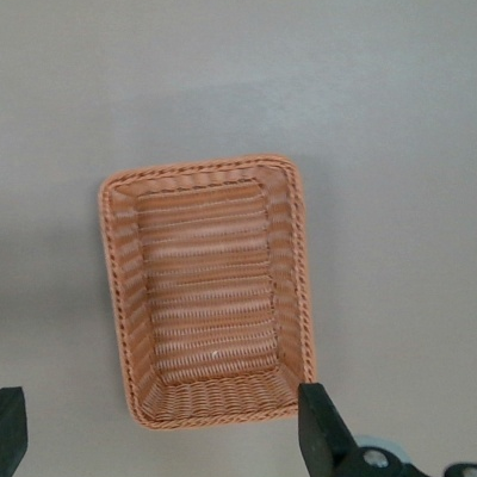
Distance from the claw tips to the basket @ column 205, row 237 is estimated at 430 mm.
